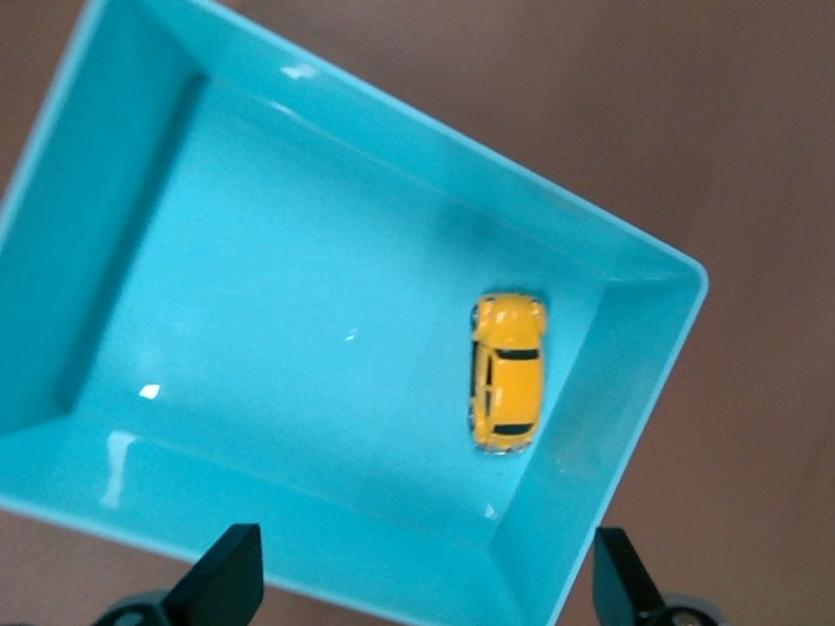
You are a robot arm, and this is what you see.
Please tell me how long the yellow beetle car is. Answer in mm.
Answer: 107 mm
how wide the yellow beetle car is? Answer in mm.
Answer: 48 mm
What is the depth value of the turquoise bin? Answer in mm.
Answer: 350 mm
